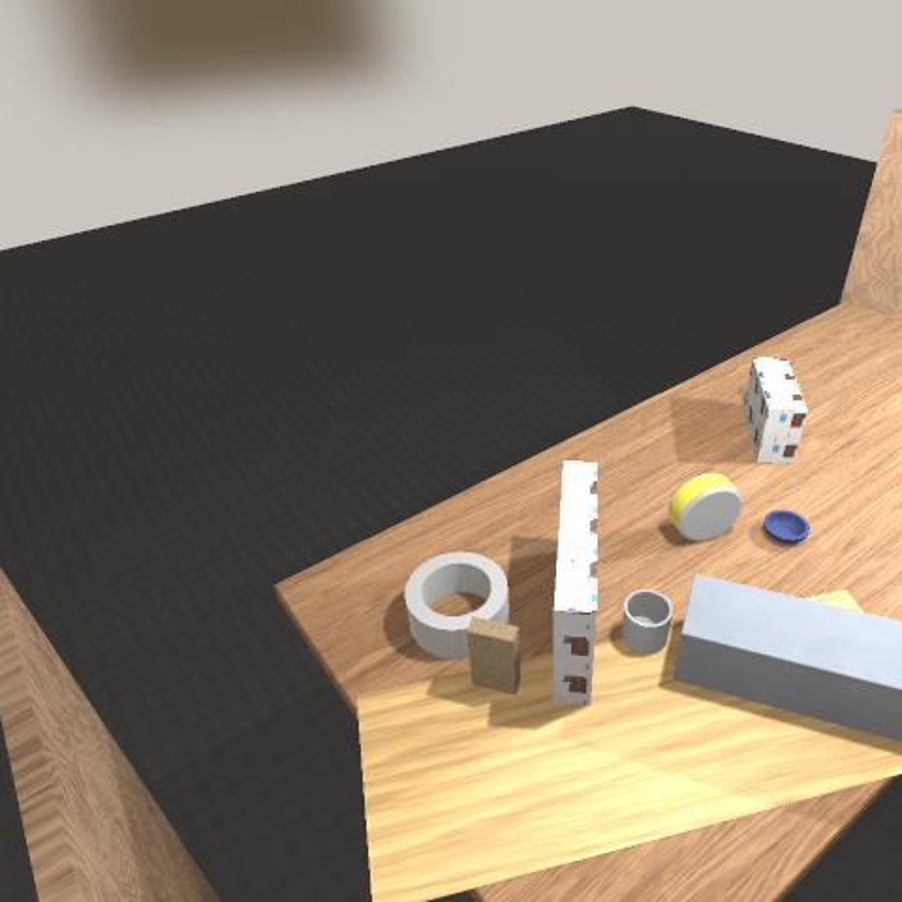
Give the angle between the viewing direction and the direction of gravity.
approximately 53°

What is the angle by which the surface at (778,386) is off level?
approximately 0°

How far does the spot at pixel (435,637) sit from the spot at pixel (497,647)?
approximately 9.1 cm

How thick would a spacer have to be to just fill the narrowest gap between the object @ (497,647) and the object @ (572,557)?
approximately 3.4 cm

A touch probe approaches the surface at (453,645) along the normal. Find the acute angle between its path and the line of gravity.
approximately 90°

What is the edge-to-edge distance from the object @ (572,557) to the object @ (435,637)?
approximately 5.4 cm

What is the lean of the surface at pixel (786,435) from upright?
approximately 0°

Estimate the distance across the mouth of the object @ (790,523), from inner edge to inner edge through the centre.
approximately 4.4 cm

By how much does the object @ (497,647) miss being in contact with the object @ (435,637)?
approximately 1.8 cm

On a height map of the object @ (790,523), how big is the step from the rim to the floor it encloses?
approximately 1.4 cm

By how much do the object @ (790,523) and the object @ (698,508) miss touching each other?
approximately 3.6 cm

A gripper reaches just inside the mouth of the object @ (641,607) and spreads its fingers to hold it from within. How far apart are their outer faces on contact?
approximately 4.4 cm

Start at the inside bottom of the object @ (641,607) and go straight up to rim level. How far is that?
approximately 3.8 cm

